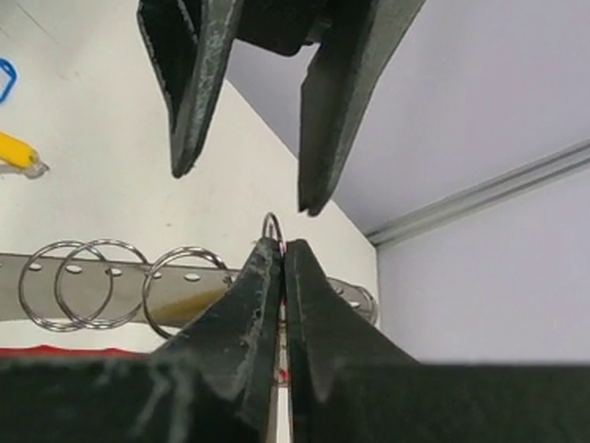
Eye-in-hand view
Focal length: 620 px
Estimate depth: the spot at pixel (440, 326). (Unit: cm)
90.1 cm.
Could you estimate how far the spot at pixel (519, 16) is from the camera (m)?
About 0.787 m.
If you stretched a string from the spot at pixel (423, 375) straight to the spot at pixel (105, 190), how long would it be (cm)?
53.4 cm
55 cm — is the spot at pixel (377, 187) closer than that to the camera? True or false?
false
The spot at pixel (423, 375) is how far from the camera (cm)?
Roughly 3.5 cm.
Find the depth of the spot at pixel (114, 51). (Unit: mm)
Depth: 624 mm.
